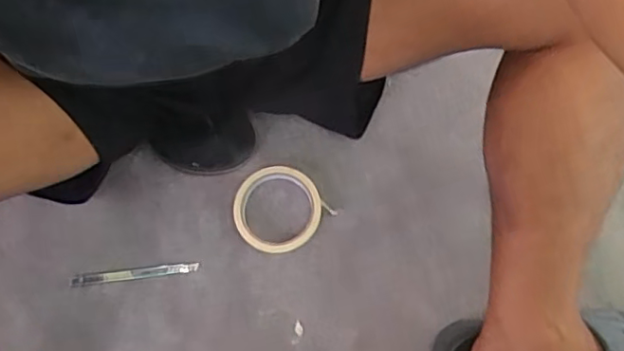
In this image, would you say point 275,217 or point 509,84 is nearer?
point 509,84

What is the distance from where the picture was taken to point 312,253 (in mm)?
668

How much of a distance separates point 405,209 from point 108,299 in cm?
35.0

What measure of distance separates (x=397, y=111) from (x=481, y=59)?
12.0cm

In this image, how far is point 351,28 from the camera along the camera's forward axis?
1.702 feet

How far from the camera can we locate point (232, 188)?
0.69 m

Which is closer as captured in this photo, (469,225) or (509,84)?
(509,84)

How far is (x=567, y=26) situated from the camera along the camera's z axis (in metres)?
0.46

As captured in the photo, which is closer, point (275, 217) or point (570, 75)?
point (570, 75)

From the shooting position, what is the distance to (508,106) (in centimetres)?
50.4

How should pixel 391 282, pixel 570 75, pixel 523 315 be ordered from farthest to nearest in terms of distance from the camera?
pixel 391 282 → pixel 523 315 → pixel 570 75

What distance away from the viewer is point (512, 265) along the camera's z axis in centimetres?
53.6

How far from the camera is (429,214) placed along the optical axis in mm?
671

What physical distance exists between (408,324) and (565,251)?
0.678ft

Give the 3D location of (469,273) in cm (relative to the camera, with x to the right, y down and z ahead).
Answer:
(17.6, 11.0, 65.8)

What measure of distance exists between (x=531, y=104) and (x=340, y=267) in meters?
0.28

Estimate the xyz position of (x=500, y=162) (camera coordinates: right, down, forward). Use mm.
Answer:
(164, -11, 513)

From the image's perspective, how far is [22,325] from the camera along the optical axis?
658mm

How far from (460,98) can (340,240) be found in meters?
0.22

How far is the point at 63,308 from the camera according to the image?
0.66 meters

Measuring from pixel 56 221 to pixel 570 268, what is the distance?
54.5 centimetres

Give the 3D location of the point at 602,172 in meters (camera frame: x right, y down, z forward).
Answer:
(0.242, -0.003, 0.491)

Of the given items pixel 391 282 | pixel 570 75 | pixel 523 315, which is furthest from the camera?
pixel 391 282
